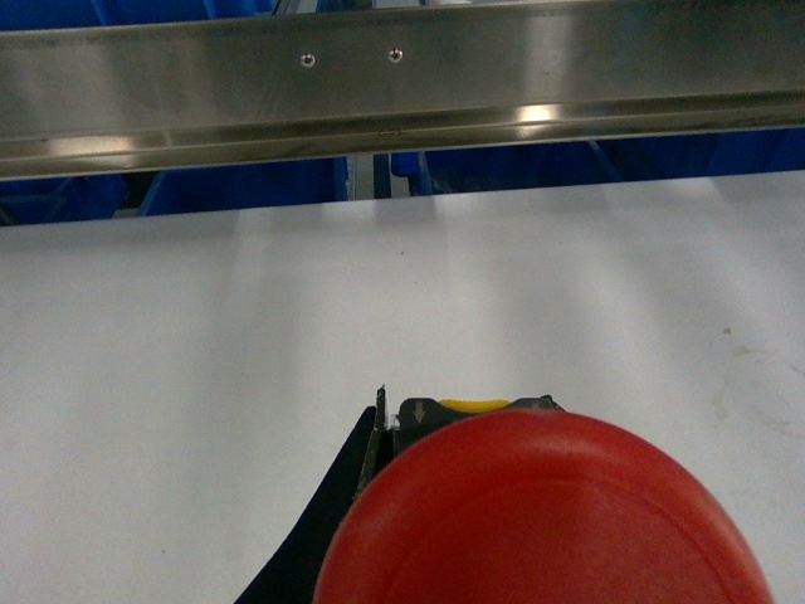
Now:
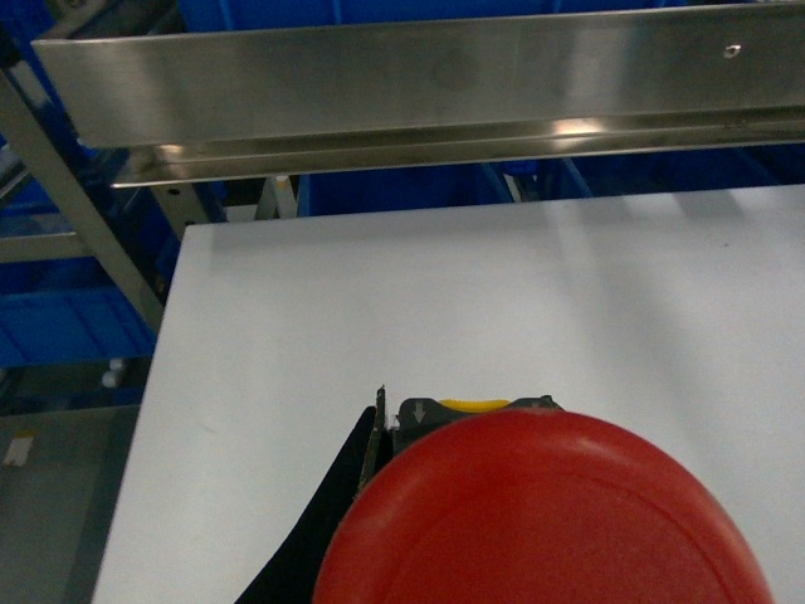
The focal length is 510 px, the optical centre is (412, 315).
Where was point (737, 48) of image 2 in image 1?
[311, 56]
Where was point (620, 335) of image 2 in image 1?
[251, 346]
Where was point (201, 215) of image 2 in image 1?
out of view
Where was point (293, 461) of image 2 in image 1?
out of view
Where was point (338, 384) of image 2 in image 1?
out of view
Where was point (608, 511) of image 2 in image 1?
on the gripper
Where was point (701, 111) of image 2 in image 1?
[310, 119]
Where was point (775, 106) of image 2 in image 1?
[387, 114]
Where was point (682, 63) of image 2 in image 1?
[260, 72]
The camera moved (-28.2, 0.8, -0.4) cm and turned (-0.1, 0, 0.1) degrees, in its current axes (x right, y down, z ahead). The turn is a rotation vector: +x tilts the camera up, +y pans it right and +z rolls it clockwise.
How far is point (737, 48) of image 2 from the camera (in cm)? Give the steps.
In image 1: (311, 56)
Lens distortion: small
Corrected for the turn = (311, 56) rotated by (0.1, 0, -0.1) degrees = (310, 55)
Parallax in x = 310 − 737 = -427 px
Pixels from centre = 310 − 412 = -102 px
Depth = (focal length × move right − pixels from centre × move ahead) / parallax = (510 × (-28.2) − (-102) × (-0.4)) / (-427) = (-14382 − 40.8) / (-427) = -14422.8 / (-427) = 33.8 cm
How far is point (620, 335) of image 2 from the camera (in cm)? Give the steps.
In image 1: (251, 346)
Lens distortion: small
Corrected for the turn = (251, 346) rotated by (0.1, 0, -0.1) degrees = (251, 345)
Parallax in x = 251 − 620 = -369 px
Pixels from centre = 251 − 412 = -161 px
Depth = (focal length × move right − pixels from centre × move ahead) / parallax = (510 × (-28.2) − (-161) × (-0.4)) / (-369) = (-14382 − 64.4) / (-369) = -14446.4 / (-369) = 39.2 cm
